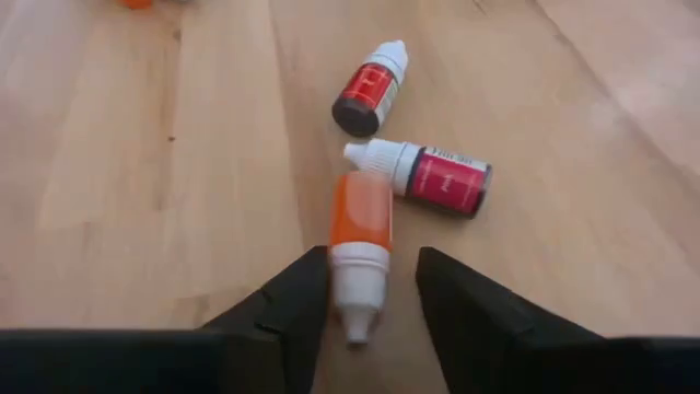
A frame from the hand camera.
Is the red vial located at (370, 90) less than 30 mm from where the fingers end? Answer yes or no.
No
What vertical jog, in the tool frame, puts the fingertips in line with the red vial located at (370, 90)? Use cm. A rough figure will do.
5 up
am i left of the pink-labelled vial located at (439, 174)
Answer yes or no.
Yes
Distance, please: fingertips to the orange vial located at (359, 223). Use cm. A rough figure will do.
2
